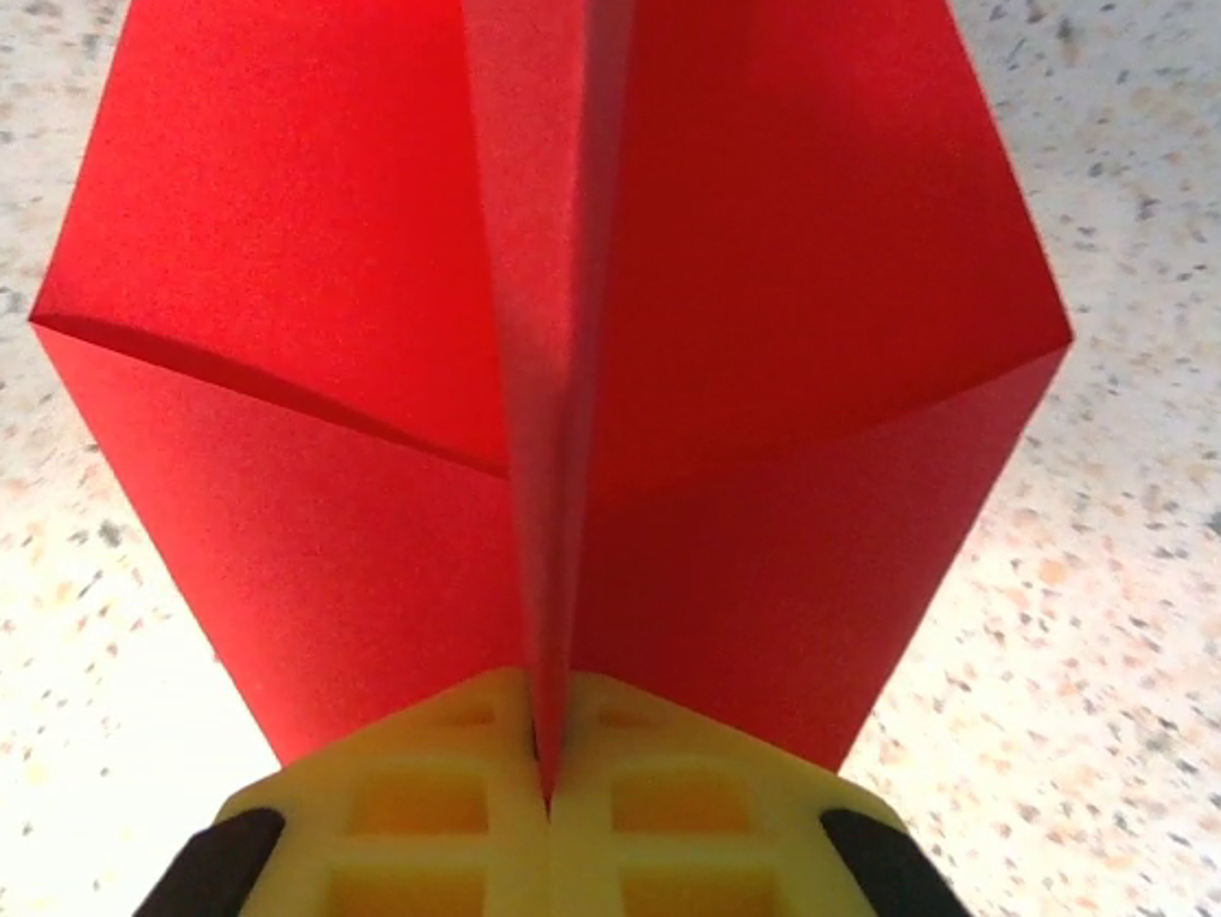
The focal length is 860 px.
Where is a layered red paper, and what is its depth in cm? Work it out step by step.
Pixel: (419, 346)
Endpoints: (36, 324), (1066, 324)
Span in pixels = 1066 − 36 = 1030 px
Actual span ≈ 11.7 cm
Distance = focal length × actual span ÷ span in pixels = 860 × 11.7 ÷ 1030 = 9.8 cm
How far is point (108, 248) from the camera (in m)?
0.093
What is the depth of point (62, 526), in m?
0.156
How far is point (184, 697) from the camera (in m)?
0.157
